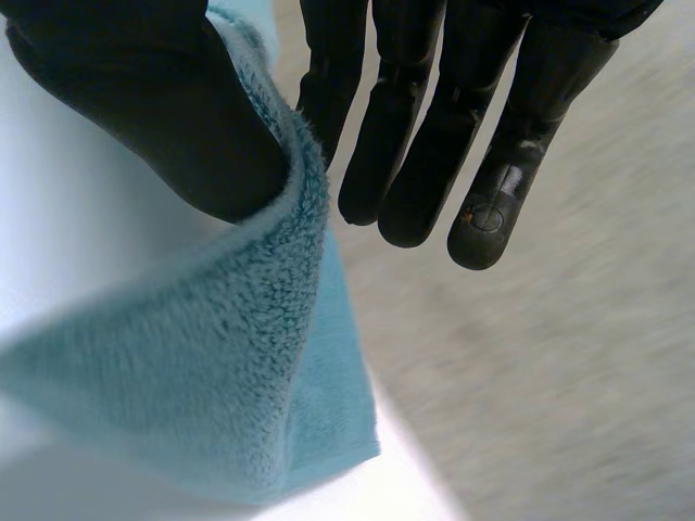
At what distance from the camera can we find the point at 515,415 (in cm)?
57.3

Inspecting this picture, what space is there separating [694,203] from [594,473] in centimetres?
35.9

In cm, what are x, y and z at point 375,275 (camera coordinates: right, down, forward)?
(4.6, 2.6, 62.8)

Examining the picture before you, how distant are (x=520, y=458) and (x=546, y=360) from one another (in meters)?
0.14

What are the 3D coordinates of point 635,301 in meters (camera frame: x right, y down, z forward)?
(0.364, 0.055, 0.528)

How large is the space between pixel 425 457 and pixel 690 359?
35.7cm

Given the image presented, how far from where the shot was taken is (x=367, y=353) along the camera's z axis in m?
0.63

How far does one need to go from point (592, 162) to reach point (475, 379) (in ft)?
1.06

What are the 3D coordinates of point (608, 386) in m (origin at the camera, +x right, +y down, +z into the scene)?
(0.336, 0.165, 0.538)

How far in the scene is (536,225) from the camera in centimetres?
56.0

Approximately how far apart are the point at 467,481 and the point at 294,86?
0.63 m

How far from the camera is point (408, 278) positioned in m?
0.61

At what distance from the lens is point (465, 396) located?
23.31 inches

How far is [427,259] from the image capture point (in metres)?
0.60

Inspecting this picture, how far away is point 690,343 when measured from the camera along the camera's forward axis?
51.1cm

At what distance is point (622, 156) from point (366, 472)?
504mm

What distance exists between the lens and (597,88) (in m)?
0.54

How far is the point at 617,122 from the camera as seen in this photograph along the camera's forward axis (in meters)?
0.53
